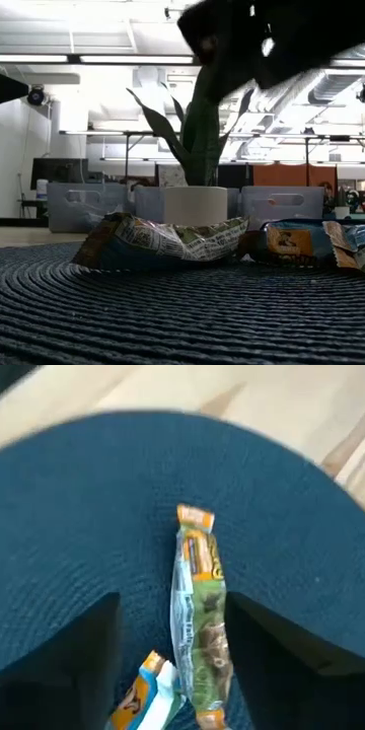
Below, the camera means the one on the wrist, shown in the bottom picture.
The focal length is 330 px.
[request] Which side would I find the green-and-orange granola bar seen at (202,613) on relative to my fingers, left or right?
[reply] right
[request] Distance the end effector must still advance to draw level with the green-and-orange granola bar seen at (202,613)? (in inches) Roughly is fine. Digits only.
[reply] 3
[request] Teleop check — nudging the hand 1 in forward, would it still be short of the blue-white bar seen at (151,695)? Reply YES or NO.
[reply] YES.
[request] In the wrist camera image, what side-to-side and up-down translation aligns the tool tip with the blue-white bar seen at (151,695)? (in inches) Roughly is fine. Digits only. Use signs: + is left and down.
[reply] 0, 3
